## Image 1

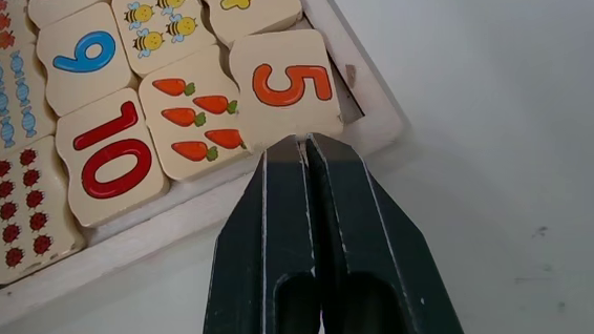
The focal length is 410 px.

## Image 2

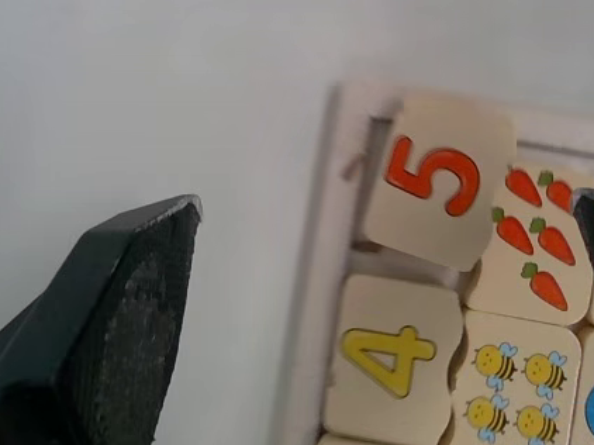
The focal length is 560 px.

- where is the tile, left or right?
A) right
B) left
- A)
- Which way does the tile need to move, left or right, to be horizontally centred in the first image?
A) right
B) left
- A)
